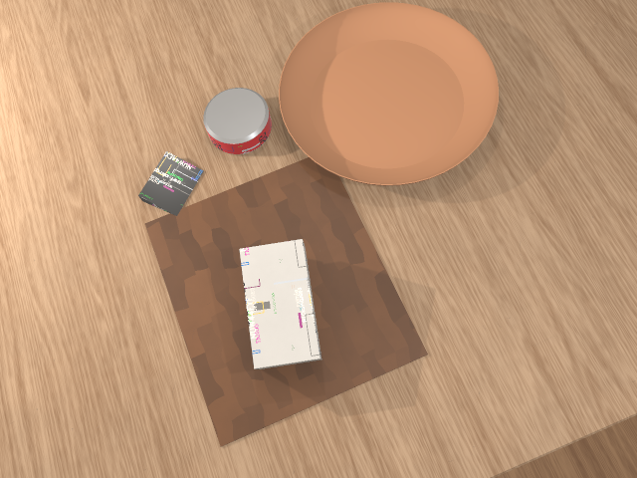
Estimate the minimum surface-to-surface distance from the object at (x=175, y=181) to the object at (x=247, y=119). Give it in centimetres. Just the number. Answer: 3.5
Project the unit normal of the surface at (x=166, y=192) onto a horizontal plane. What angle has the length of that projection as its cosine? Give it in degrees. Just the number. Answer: 72
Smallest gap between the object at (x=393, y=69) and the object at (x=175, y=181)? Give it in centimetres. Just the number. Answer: 12.2
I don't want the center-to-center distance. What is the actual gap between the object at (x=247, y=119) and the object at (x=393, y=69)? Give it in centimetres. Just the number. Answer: 1.6
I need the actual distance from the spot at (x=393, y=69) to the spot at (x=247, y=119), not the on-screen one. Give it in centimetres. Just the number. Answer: 21.3
